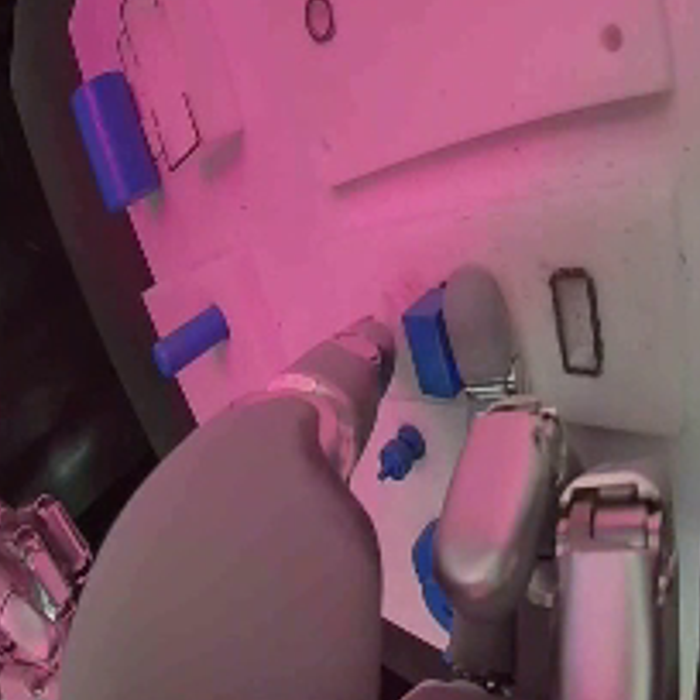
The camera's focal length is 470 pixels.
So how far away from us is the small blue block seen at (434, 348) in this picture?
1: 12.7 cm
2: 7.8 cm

1

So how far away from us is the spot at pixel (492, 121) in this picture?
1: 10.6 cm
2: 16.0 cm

1

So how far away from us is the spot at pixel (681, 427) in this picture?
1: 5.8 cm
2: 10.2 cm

2

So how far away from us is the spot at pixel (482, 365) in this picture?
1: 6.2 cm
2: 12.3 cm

2

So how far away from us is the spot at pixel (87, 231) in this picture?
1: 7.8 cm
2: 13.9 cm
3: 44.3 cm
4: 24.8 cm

3

